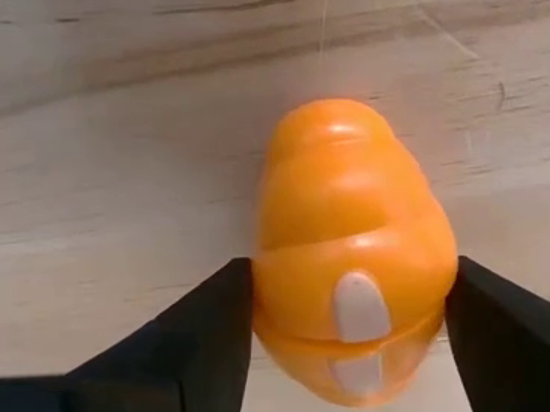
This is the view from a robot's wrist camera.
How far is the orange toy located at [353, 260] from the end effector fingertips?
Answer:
2.4 cm.
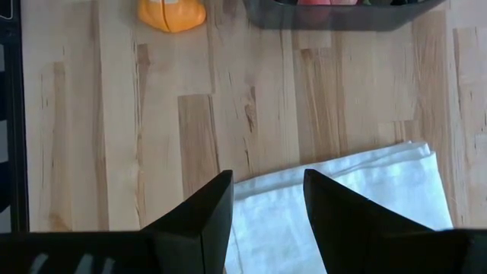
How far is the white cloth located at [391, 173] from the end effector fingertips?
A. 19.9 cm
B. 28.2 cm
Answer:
A
